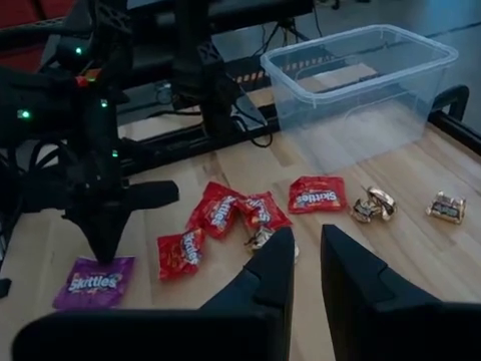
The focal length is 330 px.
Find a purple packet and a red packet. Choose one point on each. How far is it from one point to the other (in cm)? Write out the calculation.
Purple packet: at (94, 289), depth ≈ 39.1 cm
Red packet: at (317, 192), depth ≈ 47.7 cm
Offset in the image plane ≈ 30.4 cm
Depth offset = 47.7 − 39.1 = 8.6 cm
Straight-line distance = √(offset in the image plane² + depth offset²) = √(30.4² + 8.6²) = 31.6 cm
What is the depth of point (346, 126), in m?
0.470
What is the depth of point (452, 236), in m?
0.411
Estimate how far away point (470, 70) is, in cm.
256.4
